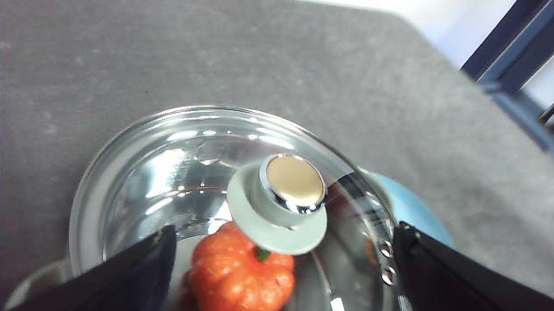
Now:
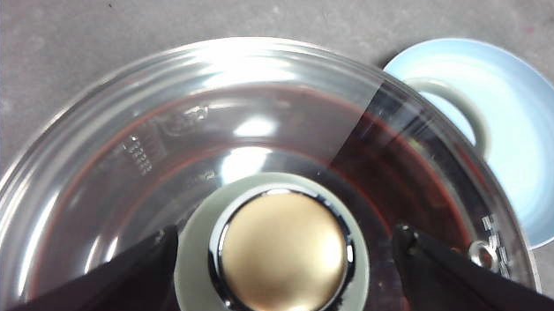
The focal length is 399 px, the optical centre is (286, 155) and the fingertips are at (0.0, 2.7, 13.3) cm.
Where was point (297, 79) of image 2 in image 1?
[294, 149]
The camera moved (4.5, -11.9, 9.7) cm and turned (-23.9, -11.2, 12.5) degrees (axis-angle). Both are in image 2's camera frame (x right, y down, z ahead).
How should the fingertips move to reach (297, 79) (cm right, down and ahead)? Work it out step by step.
Same point in image 1: (294, 149)
Lens distortion: small
With the camera's turn undone = (294, 149) rotated by (23.9, 11.2, -12.5) degrees = (357, -42)
Disparity in y = -42 - 79 = -121 px
Pixels from centre = -42 - 155 = -197 px
Depth = (focal length * move down - pixels from centre * move ahead) / disparity = (399 * (-11.9) - (-197) * 9.7) / (-121) = (-4748.1 - (-1910.9)) / (-121) = -2837.2 / (-121) = 23.4 cm
Right of the camera = (x - centre x) * depth / focal length = (297 - 286) * 23.4 / 399 = 0.6 cm
Down from the camera = (y - centre y) * depth / focal length = (79 - 155) * 23.4 / 399 = -4.5 cm
From the fingertips = (right, down, depth) - fingertips = (0.6, -4.5, 23.4) - (0.0, 2.7, 13.3) = (0.6, -7.2, 10.1) cm
Would the fingertips close on that exact spot? no
